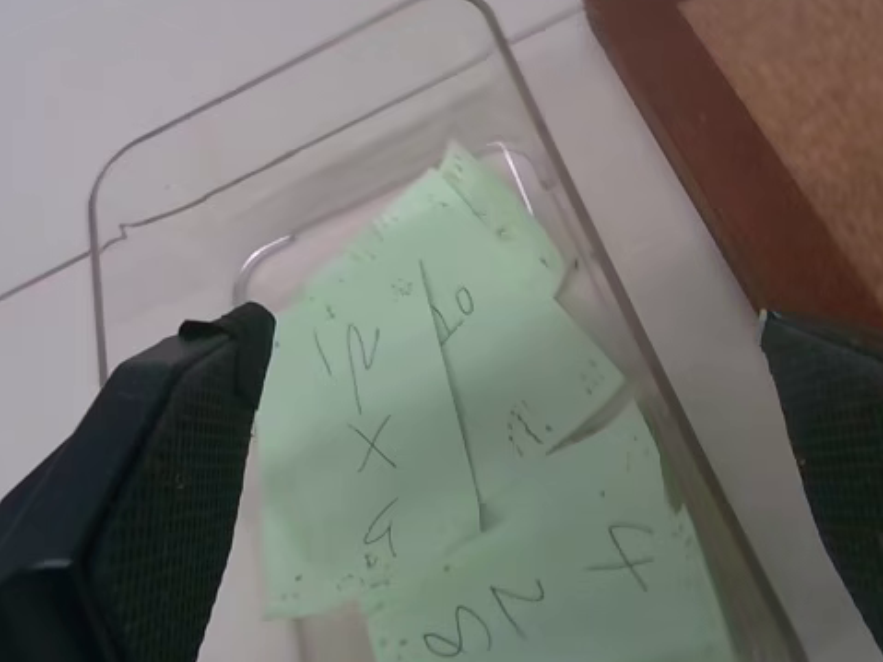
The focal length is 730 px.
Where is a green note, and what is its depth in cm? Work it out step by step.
Location: (581, 603)
Edges: (374, 653), (696, 540)
Size in the image = sqrt((696 - 374)^2 + (653 - 540)^2) = 341 px
True size ≈ 7.3 cm
Distance = focal length * true size / size in the image = 730 * 7.3 / 341 = 15.6 cm
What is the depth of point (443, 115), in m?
0.21
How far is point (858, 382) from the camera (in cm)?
7.6
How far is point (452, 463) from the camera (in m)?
0.17
